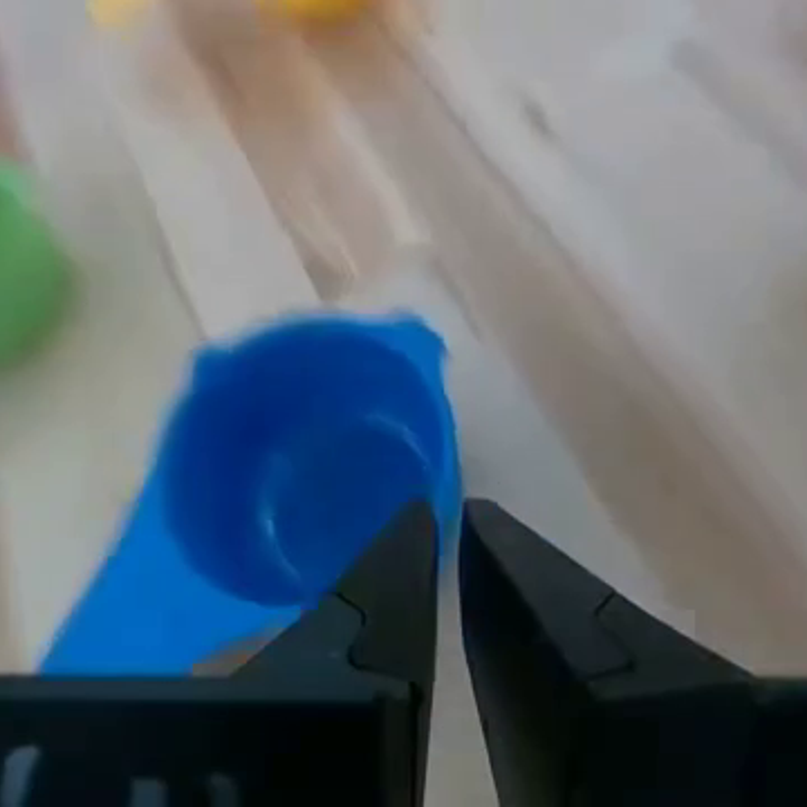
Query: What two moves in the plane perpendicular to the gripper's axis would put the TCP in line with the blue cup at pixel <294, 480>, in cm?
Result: 3.6 cm left, 4.1 cm down
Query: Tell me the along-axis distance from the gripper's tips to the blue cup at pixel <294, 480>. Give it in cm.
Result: 9.9 cm
